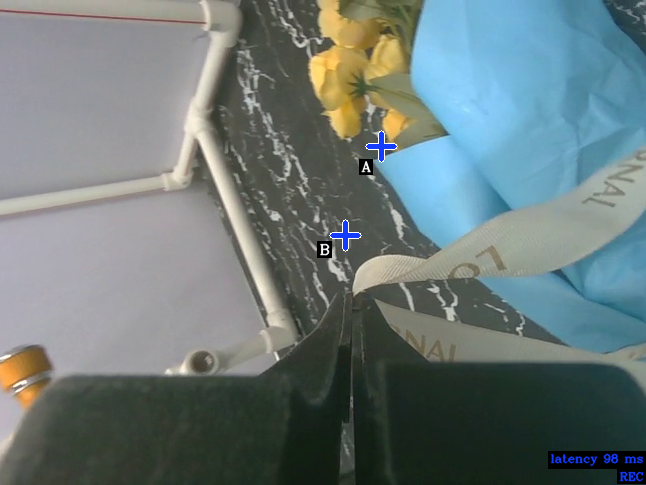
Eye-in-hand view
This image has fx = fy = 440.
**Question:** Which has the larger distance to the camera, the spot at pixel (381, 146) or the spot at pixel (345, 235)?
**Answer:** the spot at pixel (345, 235)

